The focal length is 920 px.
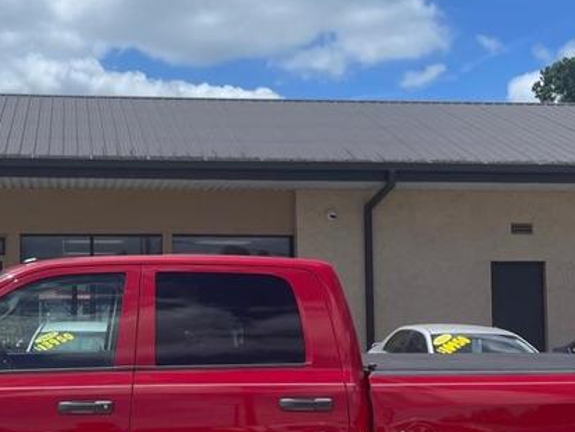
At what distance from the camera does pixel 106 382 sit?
415 cm

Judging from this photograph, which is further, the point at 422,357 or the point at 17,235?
the point at 17,235

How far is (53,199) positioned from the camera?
17.5 m

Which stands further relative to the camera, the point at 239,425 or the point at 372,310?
the point at 372,310

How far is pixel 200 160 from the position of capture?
52.0ft

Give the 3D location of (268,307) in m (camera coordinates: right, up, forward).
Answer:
(-0.09, -0.45, 4.53)

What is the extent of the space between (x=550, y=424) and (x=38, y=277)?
8.33ft

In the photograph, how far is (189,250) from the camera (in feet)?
57.4

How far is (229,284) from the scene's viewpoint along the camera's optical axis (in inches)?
178

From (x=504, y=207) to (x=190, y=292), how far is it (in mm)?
15585

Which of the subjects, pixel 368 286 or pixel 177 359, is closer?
pixel 177 359

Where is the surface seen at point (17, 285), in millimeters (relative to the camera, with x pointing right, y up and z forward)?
(-1298, -333, 4287)

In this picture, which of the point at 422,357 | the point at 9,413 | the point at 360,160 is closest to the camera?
the point at 9,413

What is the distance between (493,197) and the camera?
19.3 metres

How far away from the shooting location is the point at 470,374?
460 cm

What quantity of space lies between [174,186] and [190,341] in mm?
13264

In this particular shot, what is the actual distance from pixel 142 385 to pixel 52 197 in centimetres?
1394

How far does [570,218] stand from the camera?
64.2 feet

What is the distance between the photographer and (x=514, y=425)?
14.7 feet

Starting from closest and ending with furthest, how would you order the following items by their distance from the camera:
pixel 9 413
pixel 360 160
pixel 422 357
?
pixel 9 413 → pixel 422 357 → pixel 360 160

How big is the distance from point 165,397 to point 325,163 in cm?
1258

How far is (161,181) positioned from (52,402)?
1264 cm

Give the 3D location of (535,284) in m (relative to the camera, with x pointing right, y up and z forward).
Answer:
(4.92, -1.40, 19.39)
